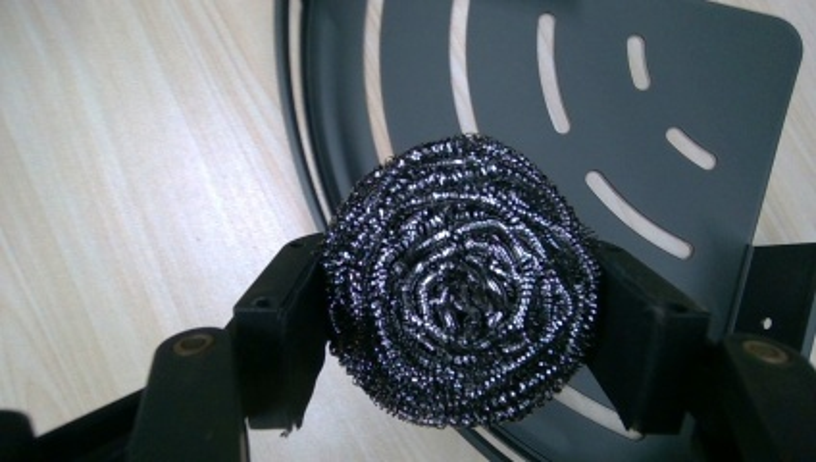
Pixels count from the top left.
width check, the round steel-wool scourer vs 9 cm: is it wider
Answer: No
